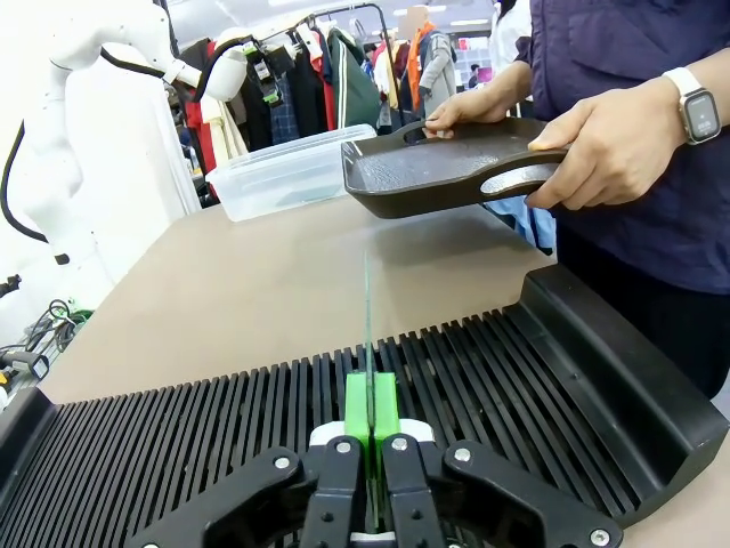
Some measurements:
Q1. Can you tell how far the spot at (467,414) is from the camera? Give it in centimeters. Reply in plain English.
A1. 22.1 cm.

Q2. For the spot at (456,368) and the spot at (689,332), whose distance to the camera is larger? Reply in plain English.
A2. The spot at (689,332) is further.

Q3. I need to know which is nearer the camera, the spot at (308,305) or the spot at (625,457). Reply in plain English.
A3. That's the spot at (625,457).

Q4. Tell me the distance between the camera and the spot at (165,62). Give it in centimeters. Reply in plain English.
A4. That's 75.1 cm.

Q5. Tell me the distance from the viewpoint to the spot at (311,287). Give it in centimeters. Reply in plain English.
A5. Close to 43.2 cm.

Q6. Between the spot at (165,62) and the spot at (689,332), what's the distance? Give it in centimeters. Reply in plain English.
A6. Looks like 103.5 cm.

